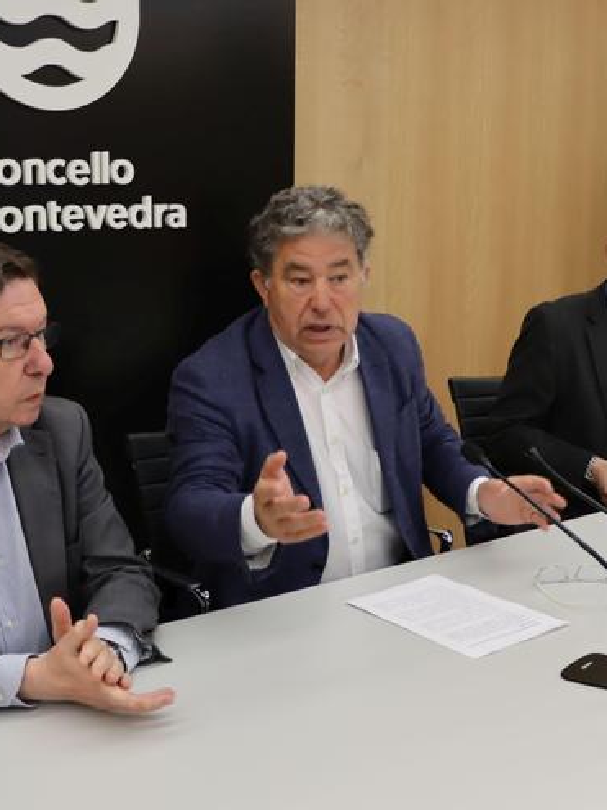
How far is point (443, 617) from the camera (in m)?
1.85
